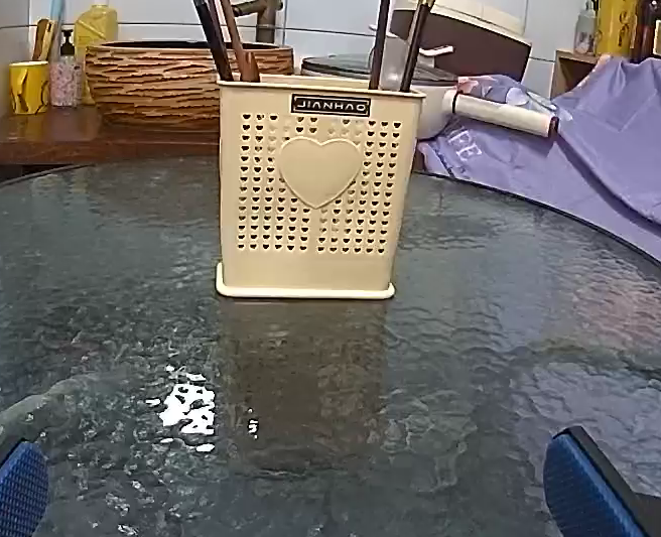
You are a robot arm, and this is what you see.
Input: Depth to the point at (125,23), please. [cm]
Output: 126.2 centimeters
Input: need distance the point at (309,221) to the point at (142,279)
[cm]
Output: 14.0 centimeters
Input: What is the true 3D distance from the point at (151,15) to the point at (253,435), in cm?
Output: 121.5 centimeters
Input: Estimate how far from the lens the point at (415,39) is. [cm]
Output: 45.7 centimeters
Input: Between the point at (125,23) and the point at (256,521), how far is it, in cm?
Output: 128.1 centimeters
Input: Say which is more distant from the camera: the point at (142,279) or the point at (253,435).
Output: The point at (142,279)
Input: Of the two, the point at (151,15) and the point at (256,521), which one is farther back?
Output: The point at (151,15)
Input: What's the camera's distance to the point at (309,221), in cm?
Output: 43.6 centimeters
